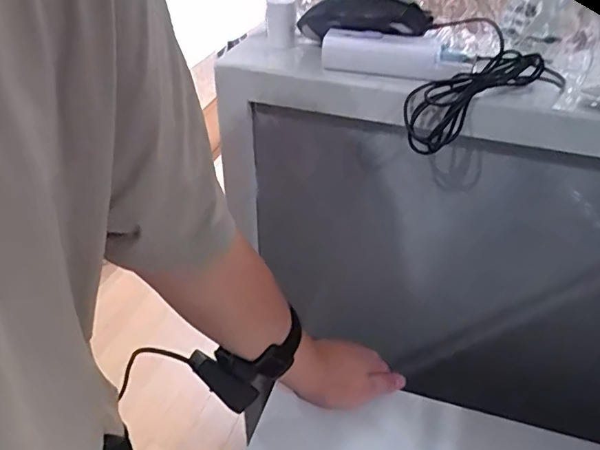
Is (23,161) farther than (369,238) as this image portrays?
No

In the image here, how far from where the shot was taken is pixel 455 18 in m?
0.50

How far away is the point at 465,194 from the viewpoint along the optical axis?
504 millimetres

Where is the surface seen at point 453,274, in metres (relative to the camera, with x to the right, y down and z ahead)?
(0.190, 0.061, 0.645)

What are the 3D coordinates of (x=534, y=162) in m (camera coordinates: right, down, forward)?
(0.208, -0.056, 0.465)

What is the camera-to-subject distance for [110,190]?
0.935 feet

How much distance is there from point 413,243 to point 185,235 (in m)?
0.31

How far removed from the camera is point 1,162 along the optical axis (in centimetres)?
21.3

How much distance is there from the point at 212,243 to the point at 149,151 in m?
0.10

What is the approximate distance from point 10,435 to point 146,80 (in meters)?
0.19

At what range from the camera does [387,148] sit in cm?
48.7

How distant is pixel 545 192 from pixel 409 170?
14.0cm

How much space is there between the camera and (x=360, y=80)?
1.494 ft

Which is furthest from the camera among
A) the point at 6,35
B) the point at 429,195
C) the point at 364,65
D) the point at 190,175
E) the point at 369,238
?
the point at 369,238

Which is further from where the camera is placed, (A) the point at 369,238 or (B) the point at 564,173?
(A) the point at 369,238

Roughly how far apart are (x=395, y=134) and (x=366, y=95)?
43 mm

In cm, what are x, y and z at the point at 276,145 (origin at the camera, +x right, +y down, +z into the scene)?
(-2.4, -8.1, 53.5)

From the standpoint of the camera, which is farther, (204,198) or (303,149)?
(303,149)

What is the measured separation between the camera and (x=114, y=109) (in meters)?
0.26

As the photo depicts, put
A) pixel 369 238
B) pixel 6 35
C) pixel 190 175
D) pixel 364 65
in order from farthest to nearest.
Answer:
pixel 369 238 > pixel 364 65 > pixel 190 175 > pixel 6 35

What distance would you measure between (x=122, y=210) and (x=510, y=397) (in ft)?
2.03

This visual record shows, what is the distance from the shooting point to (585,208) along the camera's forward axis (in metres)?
0.53

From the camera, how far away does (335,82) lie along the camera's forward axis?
46.7cm
